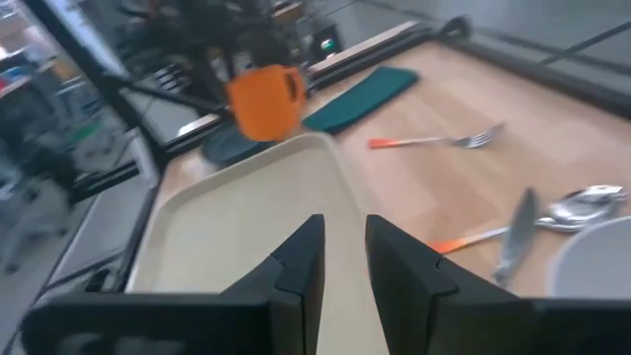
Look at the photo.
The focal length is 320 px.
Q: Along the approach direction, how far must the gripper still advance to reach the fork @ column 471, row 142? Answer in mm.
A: around 342 mm
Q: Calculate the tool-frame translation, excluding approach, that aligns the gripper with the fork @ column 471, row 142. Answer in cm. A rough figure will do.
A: right: 21 cm; down: 6 cm
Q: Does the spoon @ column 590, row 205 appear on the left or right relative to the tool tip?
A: right
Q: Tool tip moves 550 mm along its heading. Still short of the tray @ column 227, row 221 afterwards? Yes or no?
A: no
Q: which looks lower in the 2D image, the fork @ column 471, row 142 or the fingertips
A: the fingertips
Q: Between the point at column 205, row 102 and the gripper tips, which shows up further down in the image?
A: the gripper tips
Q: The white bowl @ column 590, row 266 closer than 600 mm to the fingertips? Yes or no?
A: yes
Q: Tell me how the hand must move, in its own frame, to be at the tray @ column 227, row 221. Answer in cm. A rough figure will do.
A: left: 16 cm; down: 20 cm; forward: 37 cm
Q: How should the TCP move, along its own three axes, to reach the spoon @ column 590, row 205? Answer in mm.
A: right: 247 mm; down: 74 mm; forward: 170 mm
